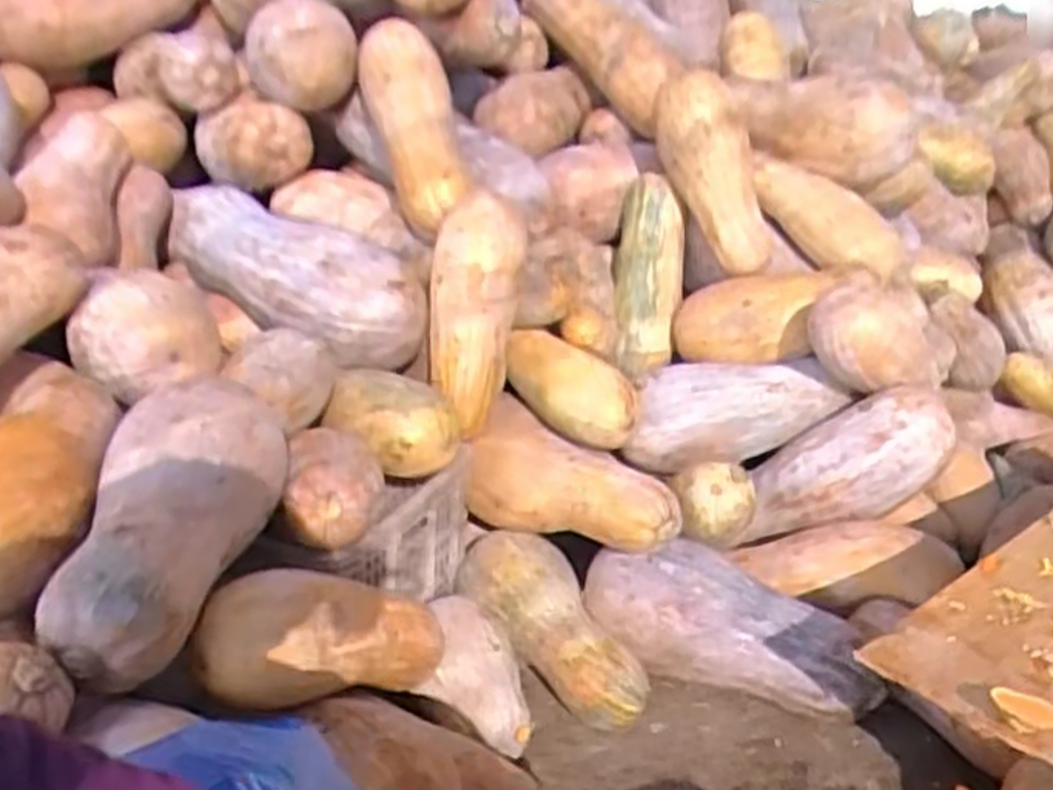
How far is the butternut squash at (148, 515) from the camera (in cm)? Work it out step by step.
Opposite edges: (239, 384), (85, 688)
True size ≈ 31.9 cm
Apparent size = √((239 − 85)² + (688 − 384)²) = 341 px
Focal length ≈ 980 px
Depth = focal length × true size ÷ apparent size = 980 × 31.9 ÷ 341 = 91.7 cm
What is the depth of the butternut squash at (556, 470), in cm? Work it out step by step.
Opposite edges: (473, 440), (657, 547)
True size ≈ 29.3 cm
Apparent size = √((657 − 473)² + (547 − 440)²) = 213 px
Depth = focal length × true size ÷ apparent size = 980 × 29.3 ÷ 213 = 134.8 cm
